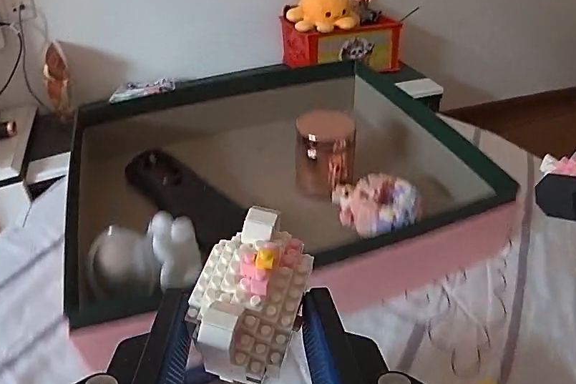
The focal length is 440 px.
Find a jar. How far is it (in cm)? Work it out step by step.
Location: (325, 134)
Edge pixels: (325, 110), (325, 198)
Span in pixels = 198 - 110 = 88 px
Physical span ≈ 6.7 cm
Distance from the camera = focal length · physical span / span in pixels = 440 · 6.7 / 88 = 33.5 cm
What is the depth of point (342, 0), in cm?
114.1
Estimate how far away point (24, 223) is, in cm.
34.1
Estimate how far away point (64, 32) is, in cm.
115.3
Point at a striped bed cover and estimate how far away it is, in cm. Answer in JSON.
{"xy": [557, 318], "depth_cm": 21.8}
